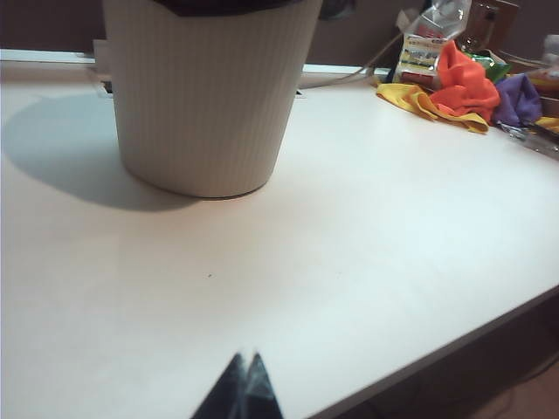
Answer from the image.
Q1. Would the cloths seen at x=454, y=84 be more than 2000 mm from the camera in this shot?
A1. nope

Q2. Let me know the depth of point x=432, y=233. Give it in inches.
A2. 19.1 in

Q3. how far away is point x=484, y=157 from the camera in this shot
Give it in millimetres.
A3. 734 mm

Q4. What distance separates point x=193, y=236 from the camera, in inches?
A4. 15.4 in

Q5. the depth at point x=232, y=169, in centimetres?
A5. 43.1 cm

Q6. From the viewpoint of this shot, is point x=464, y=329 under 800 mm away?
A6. yep

